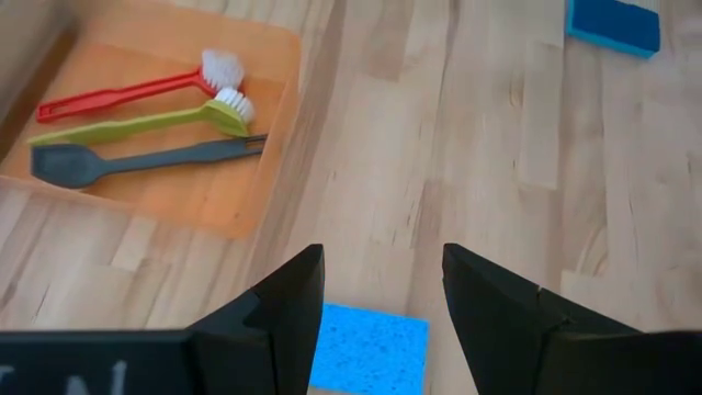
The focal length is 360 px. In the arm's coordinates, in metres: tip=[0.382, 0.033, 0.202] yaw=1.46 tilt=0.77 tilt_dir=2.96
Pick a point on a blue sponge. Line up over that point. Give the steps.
Blue sponge: at (371, 343)
Where the gripper would land: (351, 322)
Gap right in the image ≈ 0.016 m
Gap up in the image ≈ -0.016 m
Image right, in the arm's axes = (cos(yaw), sin(yaw)) = (cos(1.46), sin(1.46)) = (0.111, 0.994)
Image up, in the arm's axes = (-sin(yaw), cos(yaw)) = (-0.994, 0.111)
Move = gap right × image right + gap up × image up = 0.016 × (0.111, 0.994) + (-0.016) × (-0.994, 0.111) = (0.018, 0.014) m
Target = tip + move = (0.382, 0.033) + (0.018, 0.014) = (0.400, 0.047) m
Distance to move = √(0.018² + 0.014²) = 0.023 m
Already lined up (within 0.02 m)? 0.023 ≥ 0.02, so no
